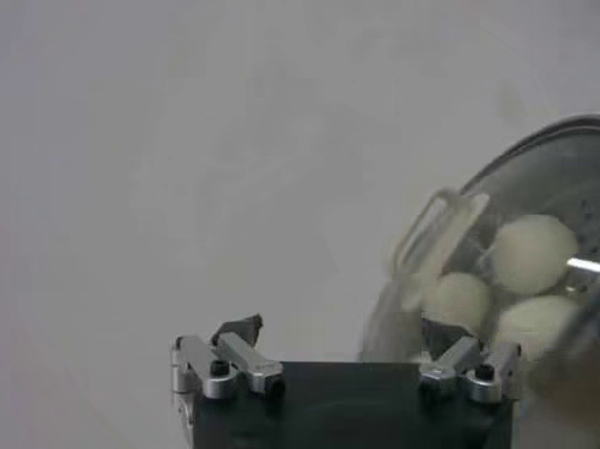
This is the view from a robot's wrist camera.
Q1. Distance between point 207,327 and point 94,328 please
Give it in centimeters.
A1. Roughly 17.4cm in a straight line.

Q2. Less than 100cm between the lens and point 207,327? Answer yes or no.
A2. Yes

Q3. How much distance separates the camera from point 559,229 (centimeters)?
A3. Close to 35.6cm.

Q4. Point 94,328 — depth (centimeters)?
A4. The depth is 65.1cm.

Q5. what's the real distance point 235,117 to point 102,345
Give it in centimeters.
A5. About 42.3cm.

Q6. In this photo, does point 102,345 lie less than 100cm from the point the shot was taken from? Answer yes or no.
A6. Yes

